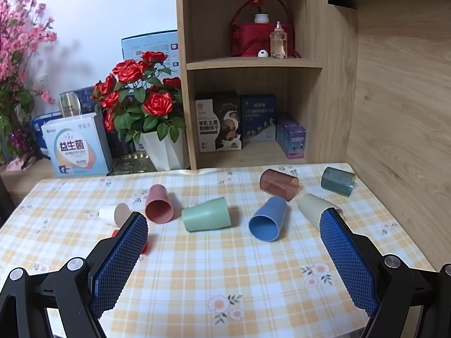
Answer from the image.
Question: For someone standing across from the camera and looking straight back at it, is the blue cup at pixel (268, 230) to the left or right of the translucent grey-green cup at pixel (336, 181)?
Answer: Right

Question: Where would you grab the translucent grey-green cup at pixel (336, 181), its right or left side, to pull it out toward the nearest side edge of the image?
Answer: Right

